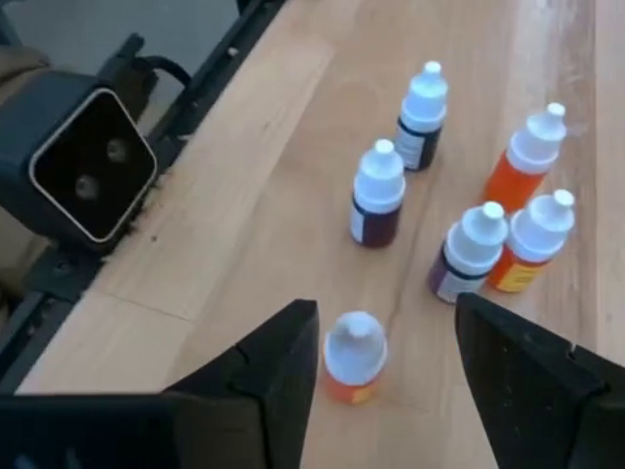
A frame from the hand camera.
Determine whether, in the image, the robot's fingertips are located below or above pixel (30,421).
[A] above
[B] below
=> [A] above
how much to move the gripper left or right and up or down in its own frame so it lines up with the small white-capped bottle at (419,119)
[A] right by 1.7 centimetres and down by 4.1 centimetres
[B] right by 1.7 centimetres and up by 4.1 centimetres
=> [B] right by 1.7 centimetres and up by 4.1 centimetres
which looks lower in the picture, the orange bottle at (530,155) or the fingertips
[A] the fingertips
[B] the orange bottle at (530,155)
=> [A] the fingertips
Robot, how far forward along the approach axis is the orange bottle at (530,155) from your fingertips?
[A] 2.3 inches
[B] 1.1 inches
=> [A] 2.3 inches
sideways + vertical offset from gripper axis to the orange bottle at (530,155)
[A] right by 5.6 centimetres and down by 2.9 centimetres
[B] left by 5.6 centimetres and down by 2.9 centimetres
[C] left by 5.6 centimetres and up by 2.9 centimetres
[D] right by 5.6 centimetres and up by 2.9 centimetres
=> [D] right by 5.6 centimetres and up by 2.9 centimetres
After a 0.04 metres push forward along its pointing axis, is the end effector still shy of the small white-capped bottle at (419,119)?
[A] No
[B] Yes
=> [B] Yes
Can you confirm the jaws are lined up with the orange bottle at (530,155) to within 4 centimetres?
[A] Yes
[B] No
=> [B] No
